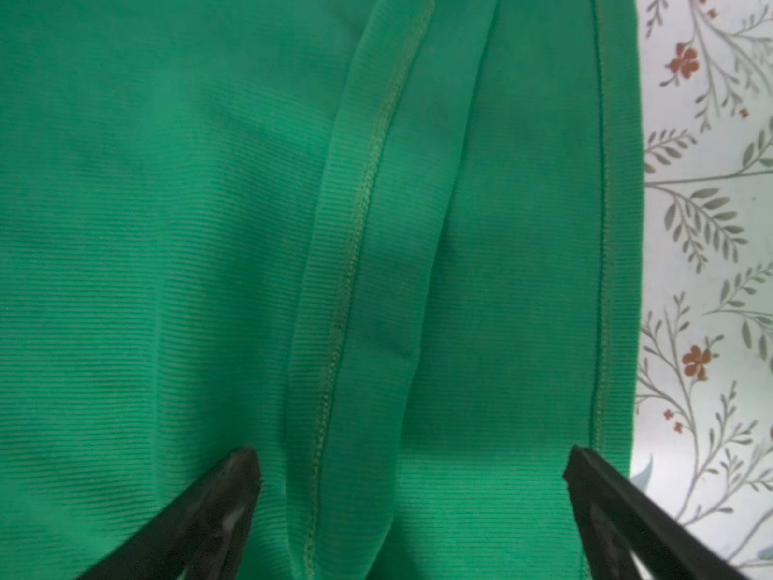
How much farther forward along the gripper's axis is the cloth at [154, 252] than the fingertips (centimetres)?
3.1 centimetres

Determine whether the cloth at [154, 252] is positioned to the right of the gripper in the frame.
no

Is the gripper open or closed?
The gripper is open, with a wide gap between its fingers.

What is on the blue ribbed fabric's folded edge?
The ribbed fabric is green, with a stitched seam along its edge.

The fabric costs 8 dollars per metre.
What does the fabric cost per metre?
It costs 8 dollars per metre.

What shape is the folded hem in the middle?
It is a long, gently curved strip.

